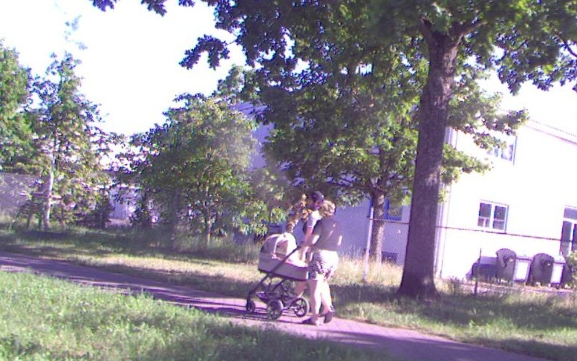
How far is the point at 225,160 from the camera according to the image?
87.1ft

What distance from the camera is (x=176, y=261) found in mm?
18561

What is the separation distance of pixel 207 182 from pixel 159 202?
1.70 metres

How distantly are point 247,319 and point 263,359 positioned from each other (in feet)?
9.44

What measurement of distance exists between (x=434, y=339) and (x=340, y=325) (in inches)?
52.8

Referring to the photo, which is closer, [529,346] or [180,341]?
[180,341]

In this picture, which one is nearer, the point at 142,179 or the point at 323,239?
the point at 323,239

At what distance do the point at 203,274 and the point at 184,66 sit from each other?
4085 mm

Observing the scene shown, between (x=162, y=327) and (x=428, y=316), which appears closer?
(x=162, y=327)

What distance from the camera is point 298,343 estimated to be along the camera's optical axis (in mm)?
7665

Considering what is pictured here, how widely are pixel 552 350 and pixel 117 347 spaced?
530cm

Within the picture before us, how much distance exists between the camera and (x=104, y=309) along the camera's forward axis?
365 inches

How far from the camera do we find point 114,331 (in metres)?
7.90

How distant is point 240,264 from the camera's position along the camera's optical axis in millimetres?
19522

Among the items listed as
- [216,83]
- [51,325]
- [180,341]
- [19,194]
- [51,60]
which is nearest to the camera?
[180,341]

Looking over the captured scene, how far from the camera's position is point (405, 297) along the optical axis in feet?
41.6

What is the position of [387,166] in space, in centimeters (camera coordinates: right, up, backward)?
(284, 39, -2092)

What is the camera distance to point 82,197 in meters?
29.7

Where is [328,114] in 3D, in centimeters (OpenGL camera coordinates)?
(89, 134, -1582)

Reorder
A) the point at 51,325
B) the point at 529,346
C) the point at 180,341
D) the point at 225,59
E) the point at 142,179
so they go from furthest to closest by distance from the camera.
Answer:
the point at 142,179, the point at 225,59, the point at 529,346, the point at 51,325, the point at 180,341

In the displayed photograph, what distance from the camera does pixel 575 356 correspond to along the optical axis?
8.71 metres

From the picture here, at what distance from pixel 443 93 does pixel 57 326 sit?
780 cm

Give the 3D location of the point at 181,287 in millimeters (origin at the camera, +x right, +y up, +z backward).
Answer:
(-1837, -1838, -13312)
